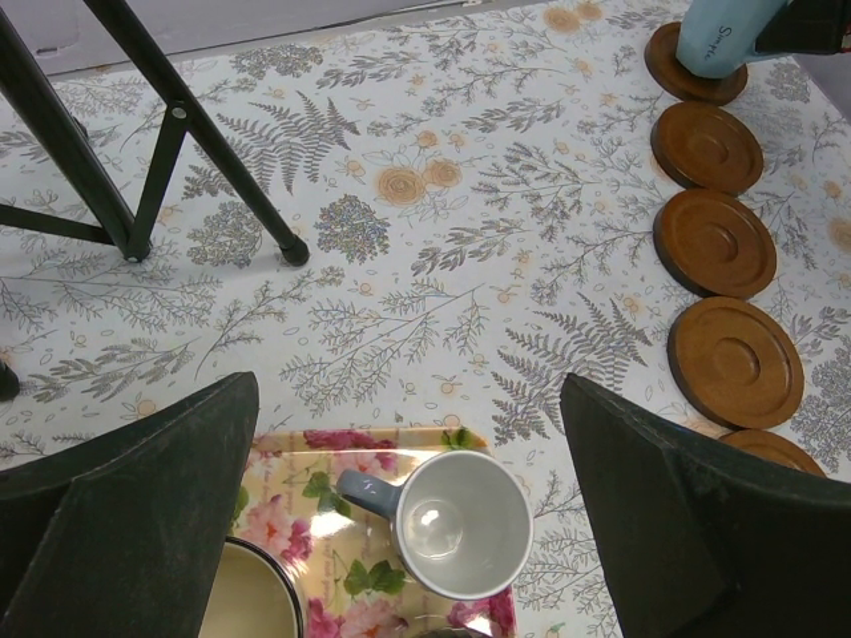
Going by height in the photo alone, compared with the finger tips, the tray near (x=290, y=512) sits lower.
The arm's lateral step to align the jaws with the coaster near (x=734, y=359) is 25.5 centimeters right.
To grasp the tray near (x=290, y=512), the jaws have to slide left.
